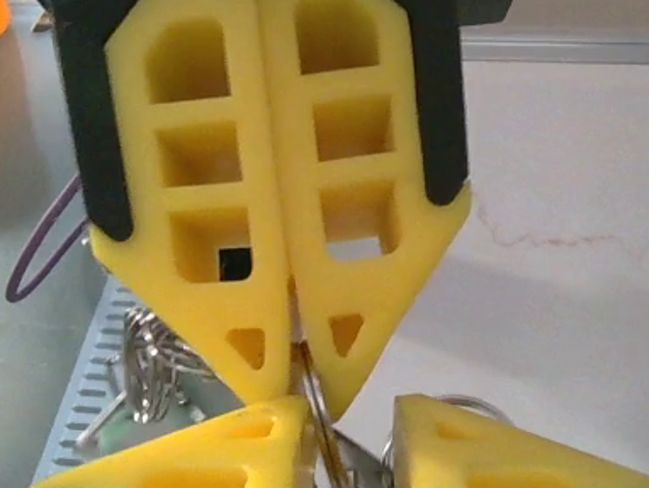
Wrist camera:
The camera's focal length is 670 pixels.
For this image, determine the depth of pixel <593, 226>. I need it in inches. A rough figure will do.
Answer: Looks like 19 inches.
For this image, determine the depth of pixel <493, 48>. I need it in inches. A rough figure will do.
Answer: Looks like 24 inches.
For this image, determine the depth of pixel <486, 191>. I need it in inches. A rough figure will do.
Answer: Looks like 20 inches.
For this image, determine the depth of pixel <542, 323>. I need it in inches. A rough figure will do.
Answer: Looks like 17 inches.
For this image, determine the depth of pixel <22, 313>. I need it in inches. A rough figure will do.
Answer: Looks like 19 inches.
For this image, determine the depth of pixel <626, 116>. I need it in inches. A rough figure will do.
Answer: Looks like 21 inches.
